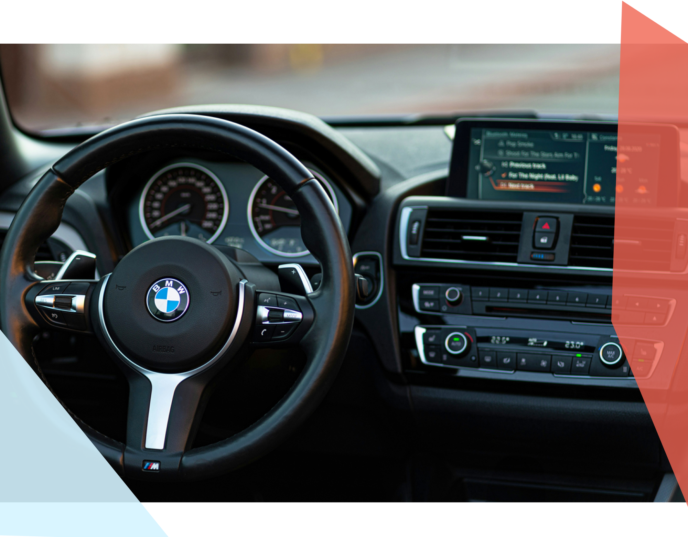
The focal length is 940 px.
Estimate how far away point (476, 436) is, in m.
1.052
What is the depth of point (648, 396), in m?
0.981
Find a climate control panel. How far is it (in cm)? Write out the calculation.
Location: (529, 352)
Edges: (416, 343), (657, 360)
Size in the image = √((657 − 416)² + (360 − 343)²) = 242 px
True size ≈ 25.4 cm
Depth = focal length × true size ÷ size in the image = 940 × 25.4 ÷ 242 = 98.7 cm
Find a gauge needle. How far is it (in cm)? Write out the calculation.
Location: (170, 215)
Edges: (150, 226), (190, 204)
Size in the image = √((190 − 150)² + (226 − 204)²) = 46 px
True size ≈ 5.2 cm
Depth = focal length × true size ÷ size in the image = 940 × 5.2 ÷ 46 = 106.3 cm
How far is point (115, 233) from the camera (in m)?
1.048
